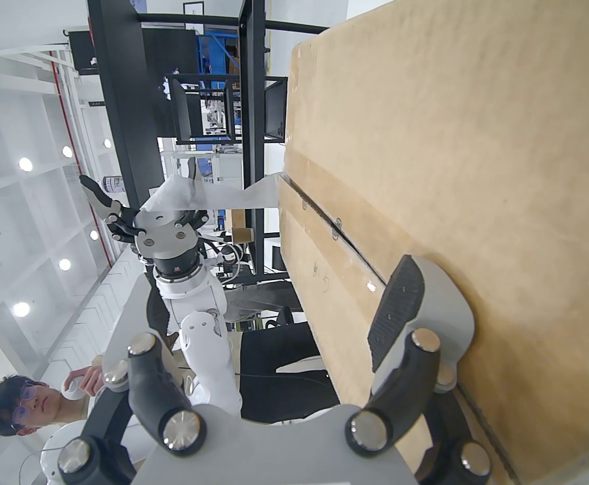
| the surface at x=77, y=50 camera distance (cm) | 268 |
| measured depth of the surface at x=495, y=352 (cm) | 7 |
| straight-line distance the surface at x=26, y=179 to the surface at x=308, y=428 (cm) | 585 |
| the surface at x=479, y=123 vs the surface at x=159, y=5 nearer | surface at x=479, y=123 |
